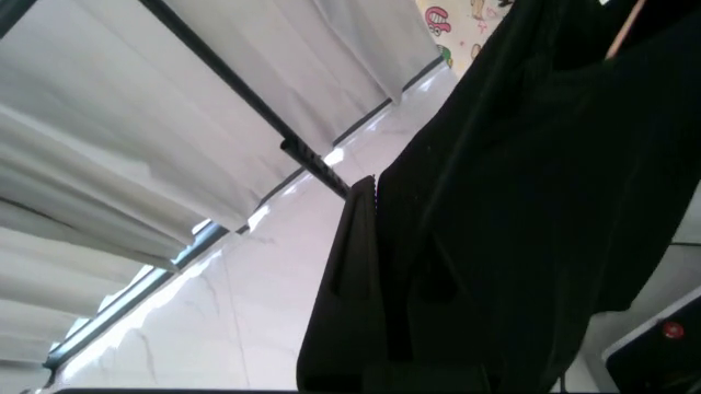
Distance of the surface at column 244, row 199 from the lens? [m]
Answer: 1.69
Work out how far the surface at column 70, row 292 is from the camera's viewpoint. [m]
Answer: 1.70
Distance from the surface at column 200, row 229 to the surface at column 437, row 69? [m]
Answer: 1.35
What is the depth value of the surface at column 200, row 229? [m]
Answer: 1.74
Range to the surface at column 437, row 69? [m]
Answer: 1.59
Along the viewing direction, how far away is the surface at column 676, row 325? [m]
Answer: 0.65
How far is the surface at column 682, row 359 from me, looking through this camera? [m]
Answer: 0.63
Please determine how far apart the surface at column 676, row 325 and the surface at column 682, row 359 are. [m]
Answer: 0.06
